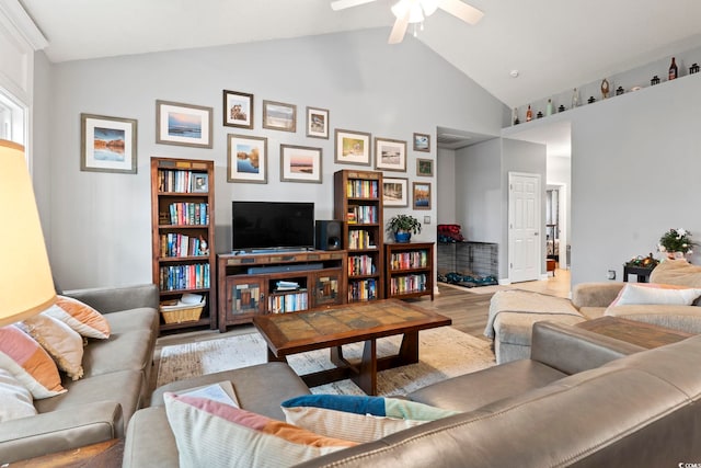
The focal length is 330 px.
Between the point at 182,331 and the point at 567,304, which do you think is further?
the point at 182,331

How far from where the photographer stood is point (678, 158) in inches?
146

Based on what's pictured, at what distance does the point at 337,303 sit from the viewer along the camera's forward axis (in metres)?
3.85

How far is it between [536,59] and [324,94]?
306 cm

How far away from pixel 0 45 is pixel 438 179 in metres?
6.13

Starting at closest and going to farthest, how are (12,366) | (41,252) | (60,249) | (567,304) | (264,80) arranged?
1. (41,252)
2. (12,366)
3. (567,304)
4. (60,249)
5. (264,80)

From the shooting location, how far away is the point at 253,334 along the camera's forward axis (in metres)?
3.27

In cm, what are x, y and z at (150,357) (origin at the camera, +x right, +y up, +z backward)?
(-123, -76, -203)

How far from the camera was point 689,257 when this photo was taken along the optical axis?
11.9 feet

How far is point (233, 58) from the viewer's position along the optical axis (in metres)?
3.86

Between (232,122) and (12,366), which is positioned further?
(232,122)

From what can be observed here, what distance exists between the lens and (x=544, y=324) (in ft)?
5.35

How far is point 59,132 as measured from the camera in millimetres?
3184

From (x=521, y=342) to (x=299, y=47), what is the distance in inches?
161

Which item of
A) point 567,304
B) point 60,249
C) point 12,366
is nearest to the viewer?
point 12,366

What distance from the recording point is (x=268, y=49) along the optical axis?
402 centimetres

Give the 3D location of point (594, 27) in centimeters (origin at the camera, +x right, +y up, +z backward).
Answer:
(291, 245, -393)

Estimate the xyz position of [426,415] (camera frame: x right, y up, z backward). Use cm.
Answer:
(16, -37, -67)

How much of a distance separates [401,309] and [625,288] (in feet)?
5.14

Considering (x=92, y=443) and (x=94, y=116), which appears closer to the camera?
(x=92, y=443)

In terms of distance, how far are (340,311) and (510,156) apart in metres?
5.00

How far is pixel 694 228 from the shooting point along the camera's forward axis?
3.60 meters

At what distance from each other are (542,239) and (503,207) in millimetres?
1250
